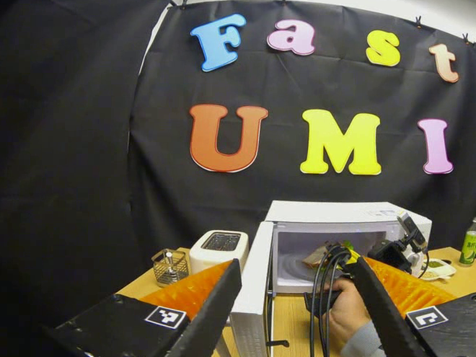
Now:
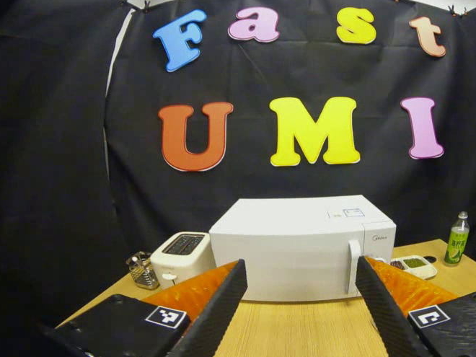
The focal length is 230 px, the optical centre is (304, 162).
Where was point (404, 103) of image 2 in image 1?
[421, 123]
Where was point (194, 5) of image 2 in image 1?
[233, 9]
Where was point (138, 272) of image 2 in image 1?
[162, 270]
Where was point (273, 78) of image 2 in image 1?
[307, 90]
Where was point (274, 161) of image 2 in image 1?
[303, 168]
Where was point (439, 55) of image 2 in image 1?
[453, 80]
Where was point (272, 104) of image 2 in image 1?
[305, 114]
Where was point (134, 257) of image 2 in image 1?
[165, 253]
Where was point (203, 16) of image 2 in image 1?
[243, 22]
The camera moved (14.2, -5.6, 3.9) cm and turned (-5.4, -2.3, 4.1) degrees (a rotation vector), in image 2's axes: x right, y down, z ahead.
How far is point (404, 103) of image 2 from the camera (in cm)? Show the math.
In image 1: (421, 123)
Lens distortion: too large to triangulate
Depth by eye ≈ 85.3 cm
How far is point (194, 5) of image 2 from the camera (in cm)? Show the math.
In image 1: (233, 9)
Lens distortion: too large to triangulate
Depth by eye ≈ 75.1 cm
